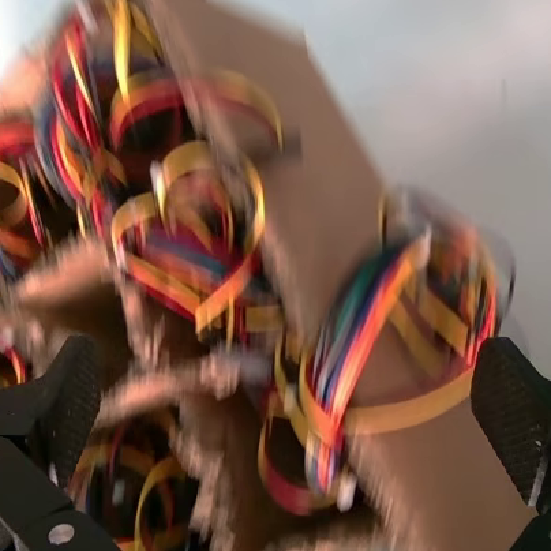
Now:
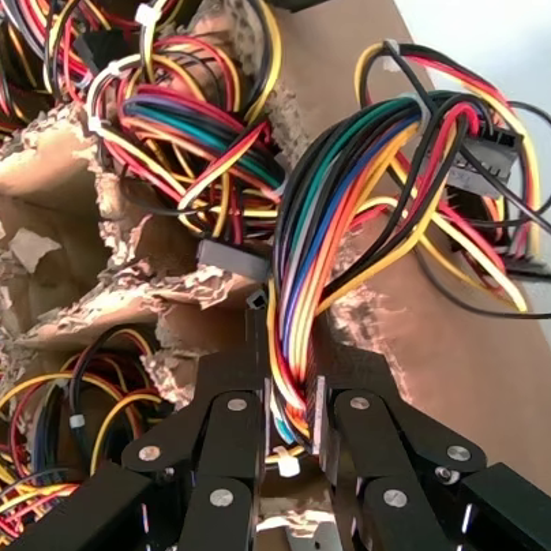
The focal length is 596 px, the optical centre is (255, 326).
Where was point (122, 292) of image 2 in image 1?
[148, 388]
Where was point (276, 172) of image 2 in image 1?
[267, 293]
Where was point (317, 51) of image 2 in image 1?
[291, 197]
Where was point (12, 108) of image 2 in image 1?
[47, 240]
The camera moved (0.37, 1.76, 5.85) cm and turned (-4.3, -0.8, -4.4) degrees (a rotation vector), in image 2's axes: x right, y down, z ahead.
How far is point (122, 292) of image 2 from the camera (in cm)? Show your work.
In image 1: (148, 388)
Lens distortion: small
Without the rotation = (148, 388) rotated by (4.3, 0.8, 4.4) degrees = (154, 335)
Disparity in y = 335 − 292 = 43 px
Pixels from centre = 335 − 326 = 9 px
Depth = (focal length × move down − pixels from centre × move ahead) ÷ disparity = (596 × 1.76 − 9 × 5.85) ÷ 43 = (1048.96 − 52.65) ÷ 43 = 996.31 ÷ 43 = 23.2 cm
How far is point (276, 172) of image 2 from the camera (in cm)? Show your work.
In image 1: (267, 293)
Lens distortion: small
Without the rotation = (267, 293) rotated by (4.3, 0.8, 4.4) degrees = (280, 249)
Disparity in y = 249 − 172 = 77 px
Pixels from centre = 249 − 326 = -77 px
Depth = (focal length × move down − pixels from centre × move ahead) ÷ disparity = (596 × 1.76 − (-77) × 5.85) ÷ 77 = (1048.96 − (-450.45)) ÷ 77 = 1499.41 ÷ 77 = 19.5 cm
